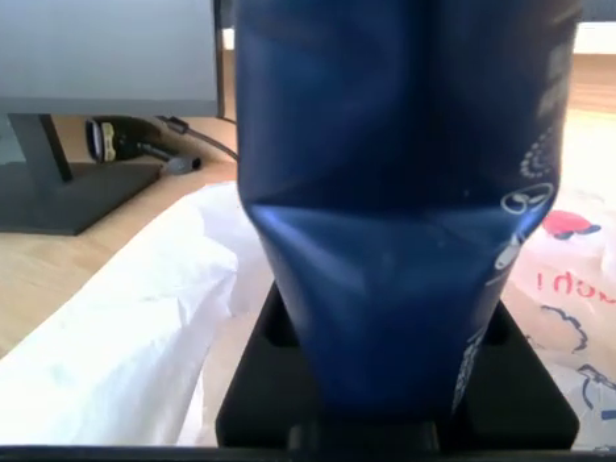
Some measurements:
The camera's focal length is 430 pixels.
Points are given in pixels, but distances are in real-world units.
1. Q: distance between pixel <182, 173> and pixel <78, 23>?
199 millimetres
2. Is pixel <510, 413> more remote from the camera than pixel <182, 173>? True or false?
False
3. Judging from the image, how far is pixel <150, 75> from pixel <273, 377>?
367 millimetres
4. Pixel <150, 75> — depth?
379 millimetres
